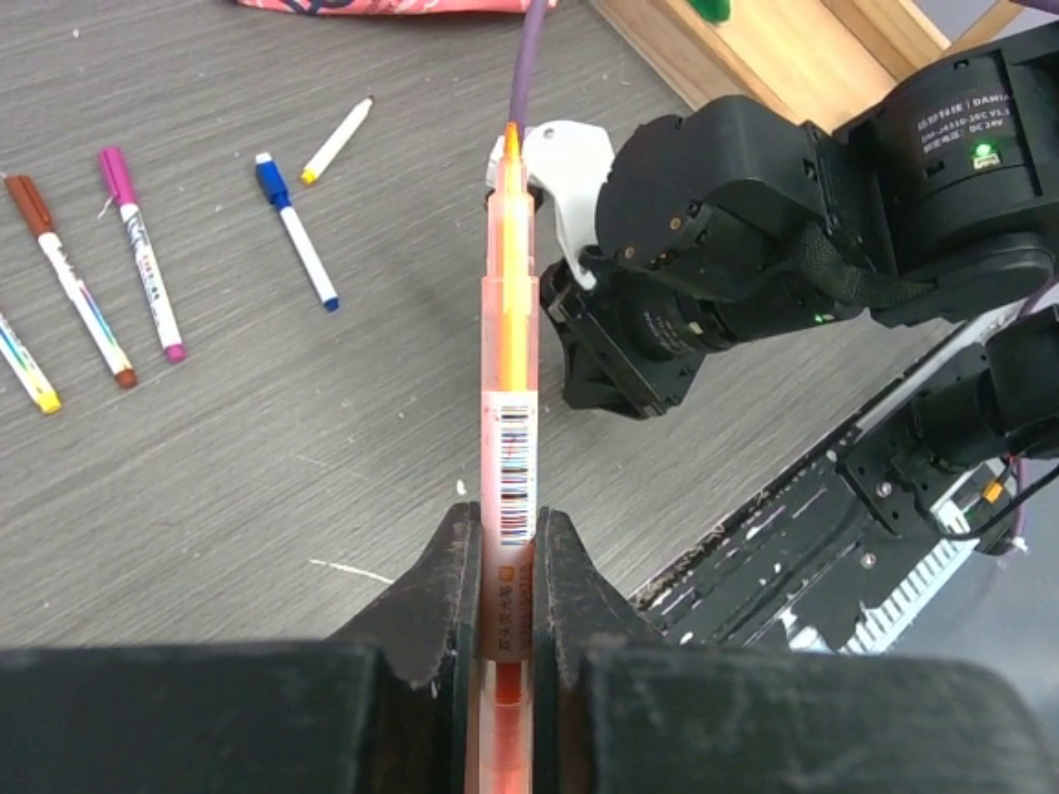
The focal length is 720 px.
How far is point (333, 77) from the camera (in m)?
0.49
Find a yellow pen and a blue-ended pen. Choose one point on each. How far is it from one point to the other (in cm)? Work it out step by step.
Yellow pen: pixel (33, 388), depth ≈ 37.3 cm
Blue-ended pen: pixel (269, 178), depth ≈ 44.3 cm
Gap in the image plane ≈ 16.9 cm
Depth gap = 44.3 - 37.3 = 7.0 cm
Distance = sqrt(gap in the image plane^2 + depth gap^2) = sqrt(16.9^2 + 7.0^2) = 18.3 cm
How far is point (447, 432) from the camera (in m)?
0.44
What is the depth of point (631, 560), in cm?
45.4
